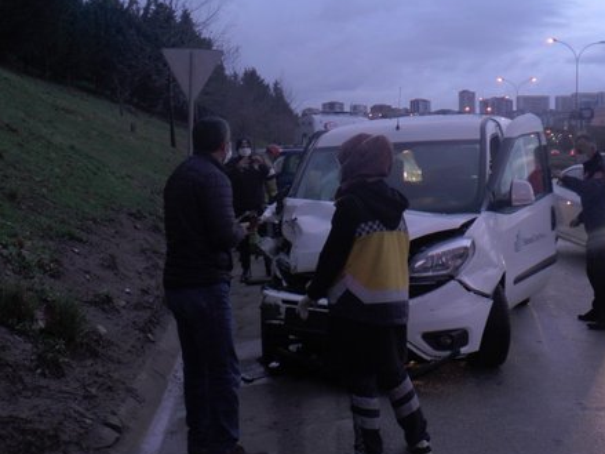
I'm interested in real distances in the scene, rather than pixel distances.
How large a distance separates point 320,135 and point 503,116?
242 centimetres

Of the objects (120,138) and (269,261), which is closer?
(269,261)

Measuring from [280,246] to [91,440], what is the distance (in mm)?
2374

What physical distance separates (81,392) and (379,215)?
267cm

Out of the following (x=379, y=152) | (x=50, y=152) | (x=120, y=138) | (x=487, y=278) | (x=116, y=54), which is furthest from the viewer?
(x=116, y=54)

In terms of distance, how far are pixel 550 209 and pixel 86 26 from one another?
4528 centimetres

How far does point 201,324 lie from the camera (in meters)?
5.17

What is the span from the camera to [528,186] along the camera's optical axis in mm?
7504

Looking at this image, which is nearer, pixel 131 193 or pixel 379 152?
pixel 379 152

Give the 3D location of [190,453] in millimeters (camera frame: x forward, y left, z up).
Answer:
(5583, 681, -1383)

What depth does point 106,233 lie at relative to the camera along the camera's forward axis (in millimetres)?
12045

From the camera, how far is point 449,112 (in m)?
10.9

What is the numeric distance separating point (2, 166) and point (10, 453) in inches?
302

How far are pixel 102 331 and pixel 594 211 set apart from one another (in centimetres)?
495

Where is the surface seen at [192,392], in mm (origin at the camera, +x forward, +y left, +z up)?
(5444, 656, -988)

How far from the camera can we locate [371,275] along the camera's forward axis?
5.01 meters

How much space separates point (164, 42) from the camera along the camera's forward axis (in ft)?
107

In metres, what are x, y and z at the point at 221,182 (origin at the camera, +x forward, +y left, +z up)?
(5.14, 0.46, 0.25)

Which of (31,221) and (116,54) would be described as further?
(116,54)

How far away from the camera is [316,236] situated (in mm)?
6865

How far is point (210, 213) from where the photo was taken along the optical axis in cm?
506

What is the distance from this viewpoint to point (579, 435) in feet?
19.2

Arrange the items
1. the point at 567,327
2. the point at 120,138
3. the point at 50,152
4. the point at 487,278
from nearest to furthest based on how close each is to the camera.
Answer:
the point at 487,278 < the point at 567,327 < the point at 50,152 < the point at 120,138
